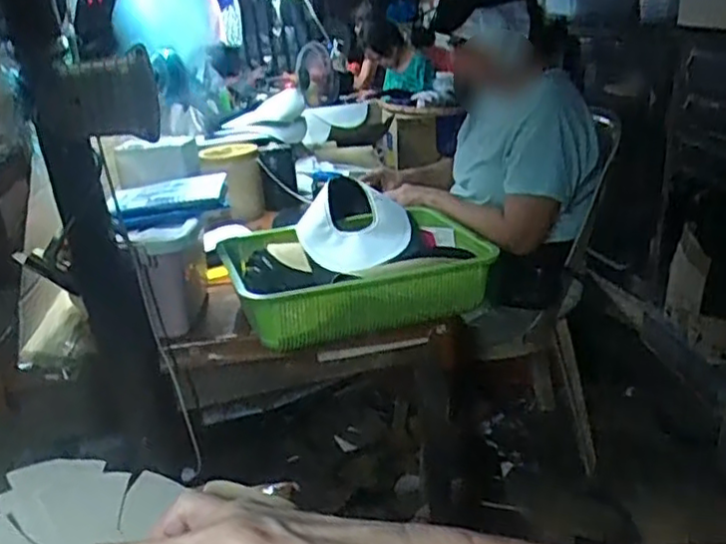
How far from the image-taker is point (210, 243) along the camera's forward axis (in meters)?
1.242

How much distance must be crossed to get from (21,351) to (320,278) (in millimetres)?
454

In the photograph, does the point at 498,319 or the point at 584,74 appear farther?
the point at 584,74

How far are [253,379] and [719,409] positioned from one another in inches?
43.95

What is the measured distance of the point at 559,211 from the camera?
1.369 meters

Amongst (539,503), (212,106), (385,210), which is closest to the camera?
(385,210)

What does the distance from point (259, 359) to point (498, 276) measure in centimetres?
48.4

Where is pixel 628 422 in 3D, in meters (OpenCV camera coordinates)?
(0.656, 0.373, 1.720)

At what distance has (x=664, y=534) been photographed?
4.729ft

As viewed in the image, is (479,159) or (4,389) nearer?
(4,389)

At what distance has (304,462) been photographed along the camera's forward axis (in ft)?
5.937

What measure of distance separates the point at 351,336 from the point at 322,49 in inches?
66.28

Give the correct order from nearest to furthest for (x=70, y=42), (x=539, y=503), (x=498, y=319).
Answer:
(x=70, y=42), (x=498, y=319), (x=539, y=503)

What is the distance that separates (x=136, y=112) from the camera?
2.787ft

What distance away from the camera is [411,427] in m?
1.684

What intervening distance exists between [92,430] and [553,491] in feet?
3.315

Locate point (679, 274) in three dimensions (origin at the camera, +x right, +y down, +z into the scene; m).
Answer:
(0.653, 0.005, 1.439)

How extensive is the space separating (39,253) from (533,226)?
91.3 centimetres

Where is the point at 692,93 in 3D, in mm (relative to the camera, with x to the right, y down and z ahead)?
(641, -348, 1358)

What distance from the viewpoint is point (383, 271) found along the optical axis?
3.244 ft

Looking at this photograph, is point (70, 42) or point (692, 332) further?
point (692, 332)

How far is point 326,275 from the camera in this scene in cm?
111.8

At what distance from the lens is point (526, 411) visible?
1823mm
